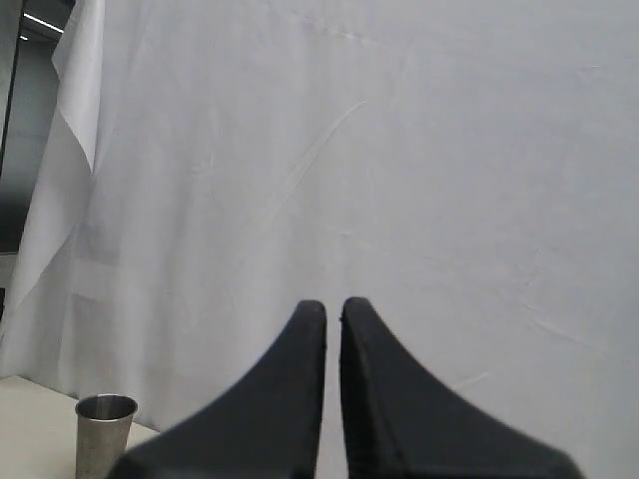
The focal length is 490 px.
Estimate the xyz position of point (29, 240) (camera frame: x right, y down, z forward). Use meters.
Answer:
(-0.587, 0.043, 1.010)

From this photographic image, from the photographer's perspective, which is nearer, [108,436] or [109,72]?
[108,436]

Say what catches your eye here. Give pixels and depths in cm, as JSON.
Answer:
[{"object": "steel cup", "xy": [104, 431], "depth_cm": 73.5}]

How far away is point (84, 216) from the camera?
3.336 ft

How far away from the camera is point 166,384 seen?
3.114 ft

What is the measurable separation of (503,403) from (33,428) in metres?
0.80

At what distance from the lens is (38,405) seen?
0.96 metres

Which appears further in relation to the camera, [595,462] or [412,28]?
[412,28]

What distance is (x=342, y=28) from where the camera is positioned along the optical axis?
0.86 metres

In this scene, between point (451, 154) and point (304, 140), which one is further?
point (304, 140)

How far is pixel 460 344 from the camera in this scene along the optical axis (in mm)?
780

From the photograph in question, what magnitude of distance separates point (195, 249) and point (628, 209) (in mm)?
719

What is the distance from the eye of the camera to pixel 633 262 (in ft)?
2.31

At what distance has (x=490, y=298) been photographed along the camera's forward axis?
0.77 m

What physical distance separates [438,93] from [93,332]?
805 millimetres

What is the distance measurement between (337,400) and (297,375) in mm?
812

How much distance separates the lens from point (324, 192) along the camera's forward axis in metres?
0.87

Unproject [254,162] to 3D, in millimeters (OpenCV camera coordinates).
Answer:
(-119, -107, 913)
